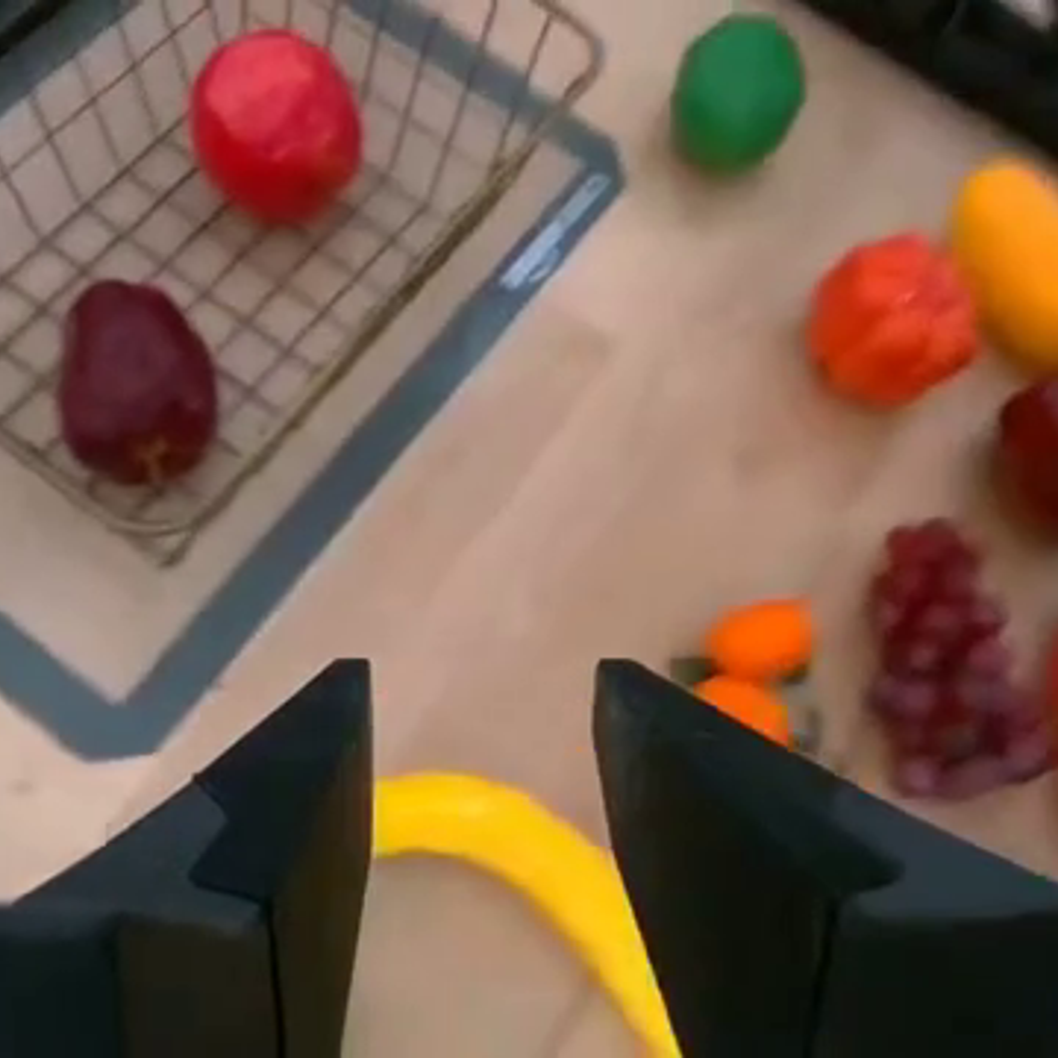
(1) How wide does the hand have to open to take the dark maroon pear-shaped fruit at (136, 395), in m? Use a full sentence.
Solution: Side to side, the width of the dark maroon pear-shaped fruit at (136, 395) is about 0.06 metres.
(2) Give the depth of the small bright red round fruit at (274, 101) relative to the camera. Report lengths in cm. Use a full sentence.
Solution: The z-distance from the camera to the small bright red round fruit at (274, 101) is 42 centimetres.
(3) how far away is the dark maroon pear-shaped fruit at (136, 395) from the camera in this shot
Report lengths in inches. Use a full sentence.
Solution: The camera is separated from the dark maroon pear-shaped fruit at (136, 395) by 15 inches.
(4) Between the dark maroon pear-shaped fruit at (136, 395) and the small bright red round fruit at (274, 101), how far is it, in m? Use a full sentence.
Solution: From the small bright red round fruit at (274, 101) to the dark maroon pear-shaped fruit at (136, 395) it is 0.15 metres.
